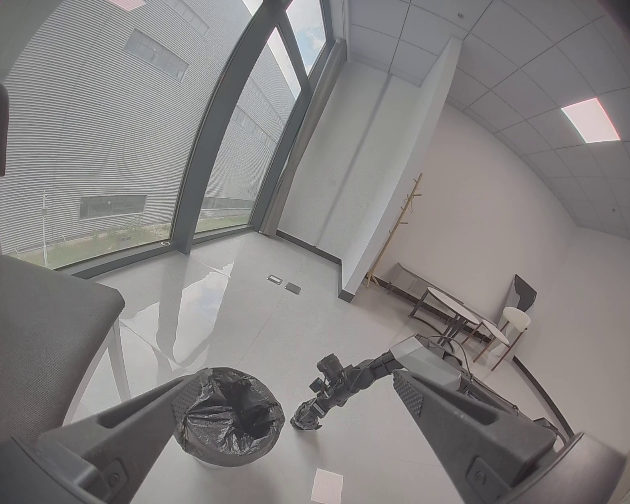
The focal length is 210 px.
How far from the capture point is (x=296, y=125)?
2.49 meters

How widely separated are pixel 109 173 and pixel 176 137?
493mm

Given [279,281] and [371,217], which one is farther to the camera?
[371,217]

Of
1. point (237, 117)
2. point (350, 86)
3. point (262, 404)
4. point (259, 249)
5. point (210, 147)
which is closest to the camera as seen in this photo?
point (262, 404)

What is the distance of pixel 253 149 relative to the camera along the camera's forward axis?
2040mm

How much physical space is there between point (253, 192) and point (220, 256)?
1179mm

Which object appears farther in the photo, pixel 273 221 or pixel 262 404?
pixel 273 221

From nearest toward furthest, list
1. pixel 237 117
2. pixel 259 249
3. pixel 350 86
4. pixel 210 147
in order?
pixel 210 147 → pixel 237 117 → pixel 259 249 → pixel 350 86

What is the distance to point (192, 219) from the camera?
52.47 inches

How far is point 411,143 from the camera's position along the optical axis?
1.75m

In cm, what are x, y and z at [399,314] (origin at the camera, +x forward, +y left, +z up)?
(225.7, -97.8, -70.1)

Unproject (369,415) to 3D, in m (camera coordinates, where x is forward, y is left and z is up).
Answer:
(0.796, -0.280, -0.754)

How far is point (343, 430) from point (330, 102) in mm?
3482

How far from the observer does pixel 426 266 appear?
295.4cm

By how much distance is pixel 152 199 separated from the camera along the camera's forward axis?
1.06 metres

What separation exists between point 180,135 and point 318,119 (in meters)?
2.04

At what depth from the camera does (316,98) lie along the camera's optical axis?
2361 mm

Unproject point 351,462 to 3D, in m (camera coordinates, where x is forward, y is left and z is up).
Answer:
(0.538, -0.164, -0.767)

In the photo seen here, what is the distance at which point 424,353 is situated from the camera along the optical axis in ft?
1.07

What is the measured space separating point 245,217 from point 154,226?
4.900 feet

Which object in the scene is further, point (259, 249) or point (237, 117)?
point (259, 249)

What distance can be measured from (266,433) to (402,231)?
9.709 ft

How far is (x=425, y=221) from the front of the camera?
2826 millimetres
